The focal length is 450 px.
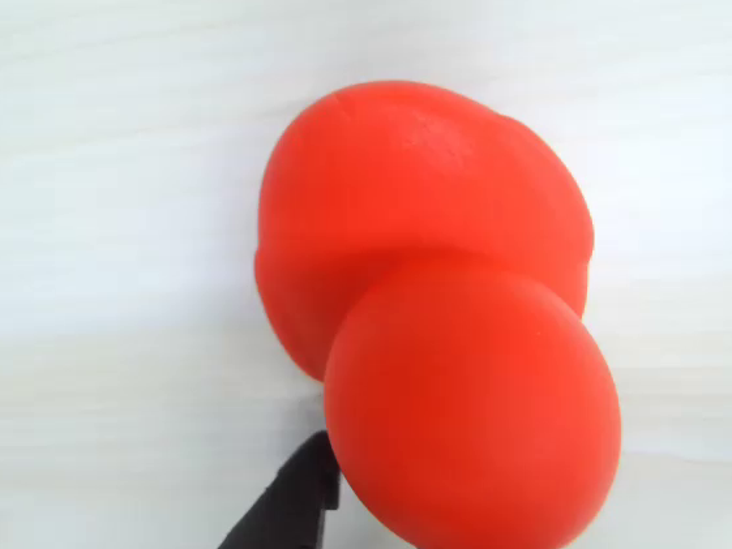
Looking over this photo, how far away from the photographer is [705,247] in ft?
0.379

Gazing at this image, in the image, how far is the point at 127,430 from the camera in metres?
0.120

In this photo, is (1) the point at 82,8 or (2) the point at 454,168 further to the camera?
(1) the point at 82,8

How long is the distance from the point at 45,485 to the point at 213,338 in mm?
68

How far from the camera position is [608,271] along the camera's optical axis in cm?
11.6

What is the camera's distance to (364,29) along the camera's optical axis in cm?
12.1

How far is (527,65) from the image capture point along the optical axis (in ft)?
0.389

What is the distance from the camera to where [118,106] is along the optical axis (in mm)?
125

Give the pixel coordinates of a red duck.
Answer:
(439, 297)

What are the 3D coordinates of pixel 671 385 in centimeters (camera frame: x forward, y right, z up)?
(11.4, 7.1, -2.6)

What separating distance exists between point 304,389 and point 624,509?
8.1cm

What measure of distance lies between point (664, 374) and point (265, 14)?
13.4 cm

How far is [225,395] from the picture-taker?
0.391 ft

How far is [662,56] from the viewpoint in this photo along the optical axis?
0.118 meters

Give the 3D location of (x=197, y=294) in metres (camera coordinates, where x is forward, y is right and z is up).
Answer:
(0.121, -0.047, -0.005)

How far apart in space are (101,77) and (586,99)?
0.128 m

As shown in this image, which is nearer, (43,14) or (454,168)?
(454,168)
